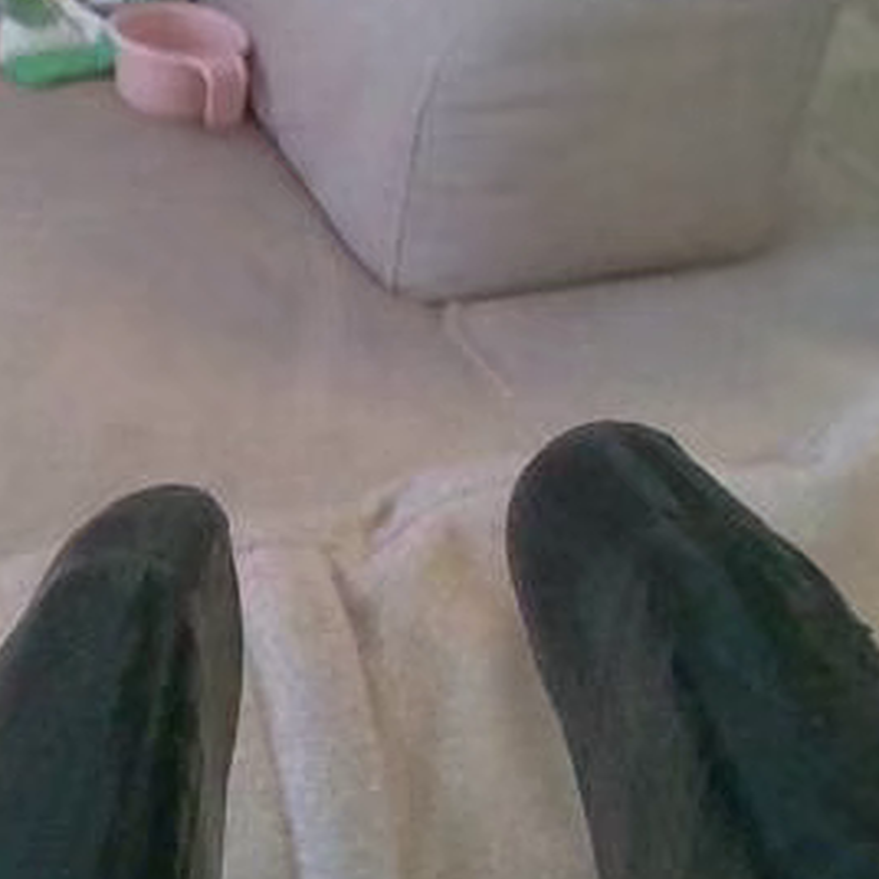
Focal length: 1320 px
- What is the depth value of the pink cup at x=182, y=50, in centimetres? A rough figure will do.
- About 72 cm.
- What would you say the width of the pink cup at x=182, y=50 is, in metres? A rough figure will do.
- Around 0.07 m across.
